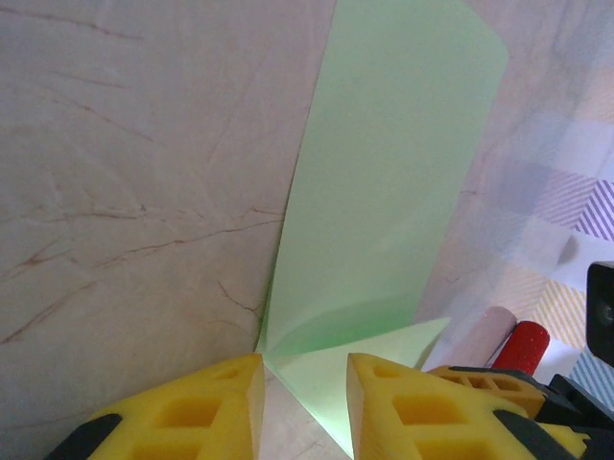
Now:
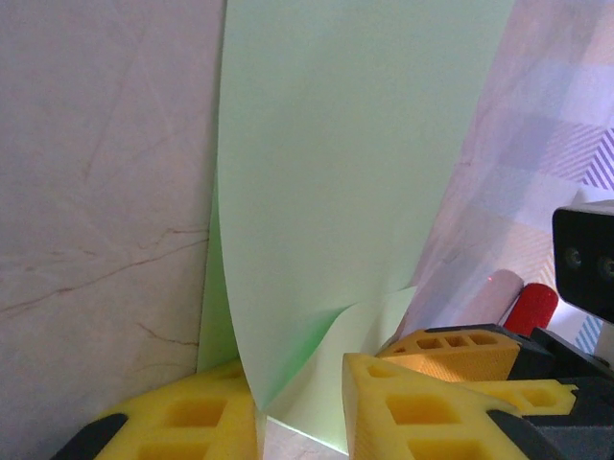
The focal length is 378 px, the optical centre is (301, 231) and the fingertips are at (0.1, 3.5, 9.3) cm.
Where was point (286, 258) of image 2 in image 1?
[325, 249]
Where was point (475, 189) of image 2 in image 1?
[476, 227]
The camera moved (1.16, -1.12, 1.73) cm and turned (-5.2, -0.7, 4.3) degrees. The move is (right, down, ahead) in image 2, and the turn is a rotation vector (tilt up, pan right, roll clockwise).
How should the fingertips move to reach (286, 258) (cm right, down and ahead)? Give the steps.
In image 1: (325, 249)
Lens distortion: small
With the camera's turn undone = (325, 249) rotated by (5.2, 0.7, -4.3) degrees = (330, 213)
Parallax in y = 213 - 258 = -45 px
Pixels from centre = 213 - 231 = -18 px
Depth = (focal length * move down - pixels from centre * move ahead) / parallax = (378 * (-1.12) - (-18) * 1.73) / (-45) = (-423.36 - (-31.14)) / (-45) = -392.22 / (-45) = 8.7 cm
Right of the camera = (x - centre x) * depth / focal length = (286 - 301) * 8.7 / 378 = -0.3 cm
Down from the camera = (y - centre y) * depth / focal length = (258 - 231) * 8.7 / 378 = 0.6 cm
From the fingertips = (right, down, depth) - fingertips = (-0.3, 0.6, 8.7) - (0.1, 3.5, 9.3) = (-0.4, -2.9, -0.6) cm
Between the fingers? no
